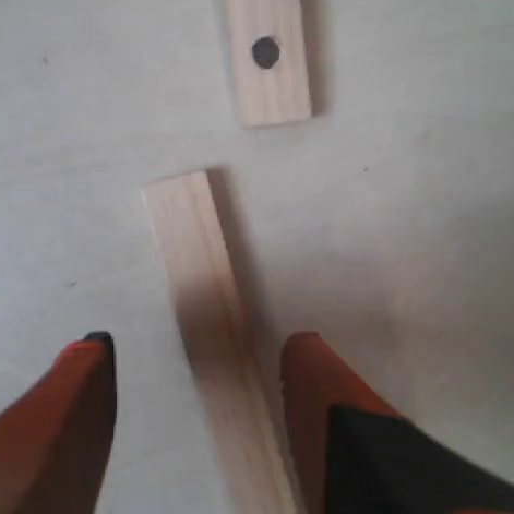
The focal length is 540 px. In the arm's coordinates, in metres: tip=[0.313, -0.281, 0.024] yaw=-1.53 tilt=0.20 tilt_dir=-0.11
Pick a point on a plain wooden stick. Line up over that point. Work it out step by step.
Plain wooden stick: pixel (205, 318)
Where the gripper would land: (201, 336)
Error right in the picture ≈ 0.001 m
Error up in the picture ≈ 0.004 m
Picture right, in the arm's axes = (cos(yaw), sin(yaw)) = (cos(-1.53), sin(-1.53)) = (0.041, -0.999)
Picture up, in the arm's axes = (-sin(yaw), cos(yaw)) = (0.999, 0.041)
Move = error right * picture right + error up * picture up = 0.001 * (0.041, -0.999) + 0.004 * (0.999, 0.041) = (0.004, -0.001) m
Goal = tip + move = (0.313, -0.281) + (0.004, -0.001) = (0.317, -0.282) m
Length of the move = sqrt(0.004^2 + (-0.001)^2) = 0.004 m
Lined up to begin with (within 0.02 m)? 0.004 < 0.02, so yes
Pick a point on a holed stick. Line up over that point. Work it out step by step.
Holed stick: pixel (267, 56)
Where the gripper would land: (201, 336)
Error right in the picture ≈ 0.016 m
Error up in the picture ≈ 0.070 m
Picture right, in the arm's axes = (cos(yaw), sin(yaw)) = (cos(-1.53), sin(-1.53)) = (0.041, -0.999)
Picture up, in the arm's axes = (-sin(yaw), cos(yaw)) = (0.999, 0.041)
Move = error right * picture right + error up * picture up = 0.016 * (0.041, -0.999) + 0.070 * (0.999, 0.041) = (0.071, -0.013) m
Goal = tip + move = (0.313, -0.281) + (0.071, -0.013) = (0.384, -0.294) m
Length of the move = sqrt(0.071^2 + (-0.013)^2) = 0.072 m
Lined up to begin with (within 0.02 m)? 0.072 >= 0.02, so no
